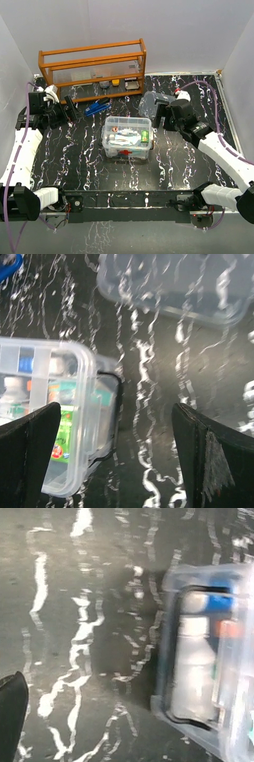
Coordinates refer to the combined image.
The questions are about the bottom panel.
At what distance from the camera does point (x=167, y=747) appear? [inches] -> 15.8 inches.
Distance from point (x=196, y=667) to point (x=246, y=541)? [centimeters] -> 16.1 centimeters.
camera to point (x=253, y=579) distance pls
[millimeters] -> 265 millimeters.
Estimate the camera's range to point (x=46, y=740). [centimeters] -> 34.2 centimeters.
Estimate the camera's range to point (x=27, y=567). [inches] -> 12.4 inches.
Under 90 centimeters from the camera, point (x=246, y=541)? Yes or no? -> Yes.
